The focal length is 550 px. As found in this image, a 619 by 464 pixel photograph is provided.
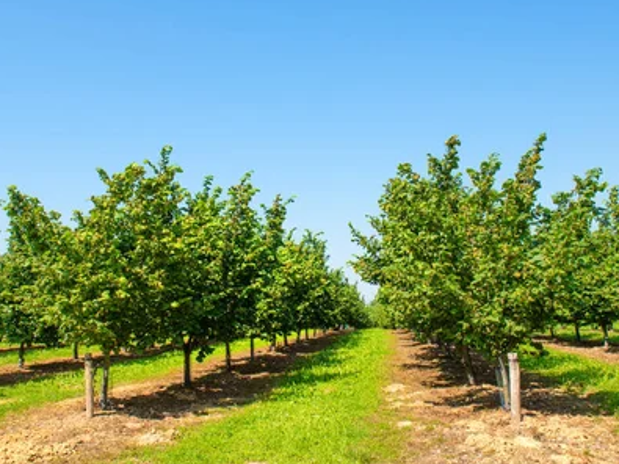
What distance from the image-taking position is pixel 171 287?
66.0ft

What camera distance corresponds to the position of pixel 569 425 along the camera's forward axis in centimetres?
1590

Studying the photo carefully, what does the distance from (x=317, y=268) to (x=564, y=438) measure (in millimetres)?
37952

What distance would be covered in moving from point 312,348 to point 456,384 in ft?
85.7

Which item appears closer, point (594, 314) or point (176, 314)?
point (176, 314)

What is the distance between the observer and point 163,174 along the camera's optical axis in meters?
20.9

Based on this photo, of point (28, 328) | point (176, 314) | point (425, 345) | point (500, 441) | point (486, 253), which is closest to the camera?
point (500, 441)

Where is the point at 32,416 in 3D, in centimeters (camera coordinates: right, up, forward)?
(-1008, -668, 1970)

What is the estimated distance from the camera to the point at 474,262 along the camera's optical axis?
1696 cm

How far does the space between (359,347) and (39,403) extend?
2891 centimetres

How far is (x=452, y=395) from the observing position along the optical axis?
22345 millimetres

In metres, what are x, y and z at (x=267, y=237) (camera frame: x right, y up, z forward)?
(-2.43, -0.30, 31.06)

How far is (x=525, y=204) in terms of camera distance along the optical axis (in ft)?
56.3

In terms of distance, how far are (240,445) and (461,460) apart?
561cm

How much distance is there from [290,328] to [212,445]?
23649 mm

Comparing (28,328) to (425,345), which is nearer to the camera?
(28,328)

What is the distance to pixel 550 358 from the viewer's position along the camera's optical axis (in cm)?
3404

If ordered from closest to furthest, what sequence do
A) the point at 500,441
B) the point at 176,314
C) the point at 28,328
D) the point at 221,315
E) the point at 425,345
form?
the point at 500,441
the point at 176,314
the point at 221,315
the point at 28,328
the point at 425,345

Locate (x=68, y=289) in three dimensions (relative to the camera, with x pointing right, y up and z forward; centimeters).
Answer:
(-848, -201, 1890)

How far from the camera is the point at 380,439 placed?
622 inches

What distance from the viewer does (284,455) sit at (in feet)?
45.4

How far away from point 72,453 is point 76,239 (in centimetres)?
707

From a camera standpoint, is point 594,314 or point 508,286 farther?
point 594,314
